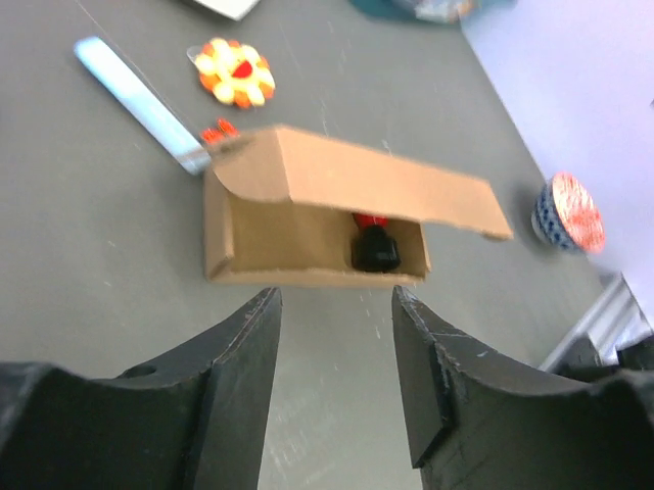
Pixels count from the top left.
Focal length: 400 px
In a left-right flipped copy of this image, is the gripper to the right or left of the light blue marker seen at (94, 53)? left
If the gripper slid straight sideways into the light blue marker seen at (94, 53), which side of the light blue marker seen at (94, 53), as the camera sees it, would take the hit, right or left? right
